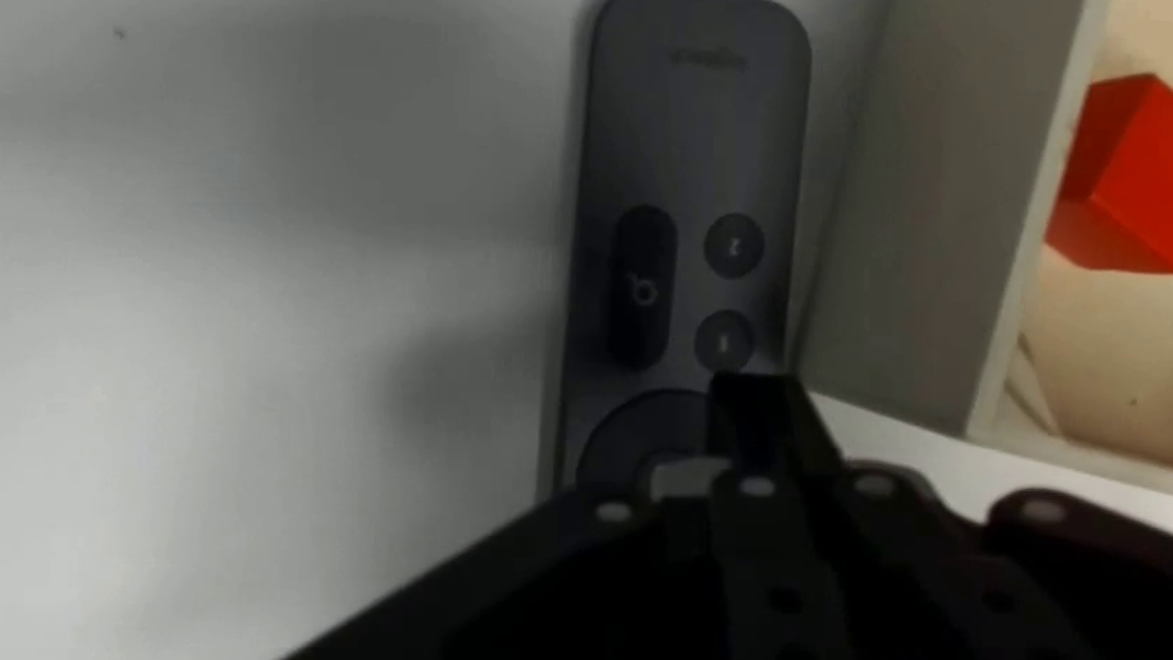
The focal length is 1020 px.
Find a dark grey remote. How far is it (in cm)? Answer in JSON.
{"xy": [690, 145], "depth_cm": 20.3}
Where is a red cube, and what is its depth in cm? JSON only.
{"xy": [1150, 180], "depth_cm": 20.0}
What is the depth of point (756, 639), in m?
0.092
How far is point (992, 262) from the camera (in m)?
0.165
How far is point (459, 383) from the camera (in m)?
0.204
